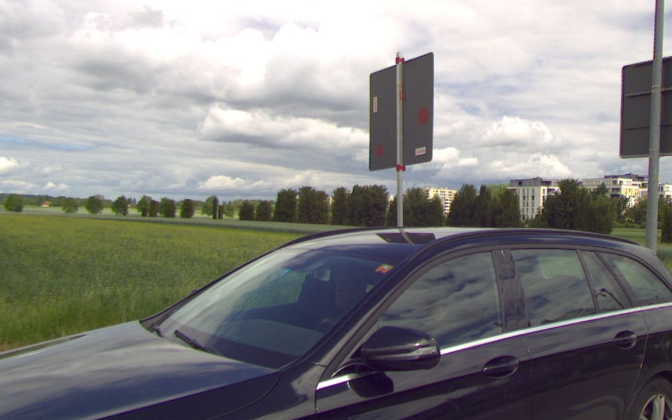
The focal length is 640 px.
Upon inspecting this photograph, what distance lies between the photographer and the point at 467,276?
3.25 m

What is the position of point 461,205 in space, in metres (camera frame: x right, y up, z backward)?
(12.93, 0.44, -64.70)

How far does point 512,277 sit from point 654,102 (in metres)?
8.84

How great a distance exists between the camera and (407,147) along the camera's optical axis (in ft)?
20.4

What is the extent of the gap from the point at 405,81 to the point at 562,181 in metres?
52.3

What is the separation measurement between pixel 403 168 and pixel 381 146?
486 millimetres

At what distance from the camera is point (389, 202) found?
75.2 m

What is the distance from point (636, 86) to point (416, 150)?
6679mm

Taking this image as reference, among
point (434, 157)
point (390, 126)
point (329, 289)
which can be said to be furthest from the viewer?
point (390, 126)

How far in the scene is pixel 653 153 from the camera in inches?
403

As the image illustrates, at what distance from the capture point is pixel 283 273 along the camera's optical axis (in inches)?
146

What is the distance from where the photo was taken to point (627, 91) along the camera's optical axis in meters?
11.0

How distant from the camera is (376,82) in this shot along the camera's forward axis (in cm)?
664

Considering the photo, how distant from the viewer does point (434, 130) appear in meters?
5.91

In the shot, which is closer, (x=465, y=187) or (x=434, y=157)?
(x=434, y=157)

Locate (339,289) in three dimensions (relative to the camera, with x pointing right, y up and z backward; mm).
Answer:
(34, -461, -3895)

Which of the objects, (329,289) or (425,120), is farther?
(425,120)

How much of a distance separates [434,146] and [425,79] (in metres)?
0.65

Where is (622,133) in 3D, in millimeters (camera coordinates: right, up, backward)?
(5106, 1311, -10959)

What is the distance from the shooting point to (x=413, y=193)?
237 ft

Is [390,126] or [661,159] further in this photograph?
[661,159]

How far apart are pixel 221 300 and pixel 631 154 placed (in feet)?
31.0

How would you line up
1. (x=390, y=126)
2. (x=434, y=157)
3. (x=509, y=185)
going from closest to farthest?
(x=434, y=157)
(x=390, y=126)
(x=509, y=185)
